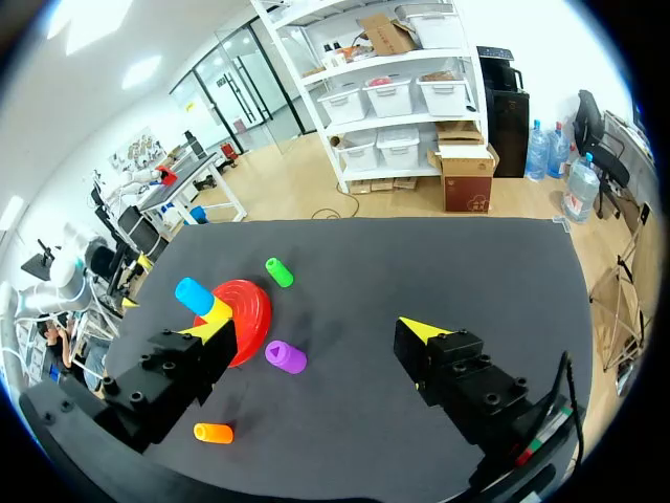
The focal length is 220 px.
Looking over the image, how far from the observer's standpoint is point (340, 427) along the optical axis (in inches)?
7.84

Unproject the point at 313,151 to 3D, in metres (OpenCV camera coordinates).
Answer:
(-0.120, -1.202, 2.677)

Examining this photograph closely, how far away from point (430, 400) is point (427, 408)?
0.619 feet

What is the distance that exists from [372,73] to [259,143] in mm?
3069

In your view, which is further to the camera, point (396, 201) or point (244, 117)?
point (244, 117)

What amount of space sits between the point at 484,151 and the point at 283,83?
3.64 metres

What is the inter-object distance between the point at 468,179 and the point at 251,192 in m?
2.27

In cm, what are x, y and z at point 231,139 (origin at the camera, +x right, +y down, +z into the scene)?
(-192.3, -222.1, 403.3)

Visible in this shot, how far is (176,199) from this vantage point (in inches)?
60.86

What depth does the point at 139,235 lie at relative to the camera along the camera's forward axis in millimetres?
1542

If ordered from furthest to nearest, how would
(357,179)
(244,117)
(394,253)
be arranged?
1. (244,117)
2. (357,179)
3. (394,253)

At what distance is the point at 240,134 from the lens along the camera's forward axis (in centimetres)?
392.7

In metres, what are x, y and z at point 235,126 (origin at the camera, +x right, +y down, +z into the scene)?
(-1.802, -2.436, 3.828)

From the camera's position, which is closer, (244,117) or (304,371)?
(304,371)

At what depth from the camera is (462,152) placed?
1051mm

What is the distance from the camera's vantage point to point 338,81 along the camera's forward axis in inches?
58.68

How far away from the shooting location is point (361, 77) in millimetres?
1405

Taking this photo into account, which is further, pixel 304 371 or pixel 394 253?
pixel 394 253

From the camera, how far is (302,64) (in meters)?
1.67

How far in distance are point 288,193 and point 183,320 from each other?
6.152 feet

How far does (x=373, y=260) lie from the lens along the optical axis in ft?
1.16

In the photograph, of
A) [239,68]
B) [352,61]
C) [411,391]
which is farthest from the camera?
[239,68]

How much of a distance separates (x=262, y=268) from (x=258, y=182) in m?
2.47
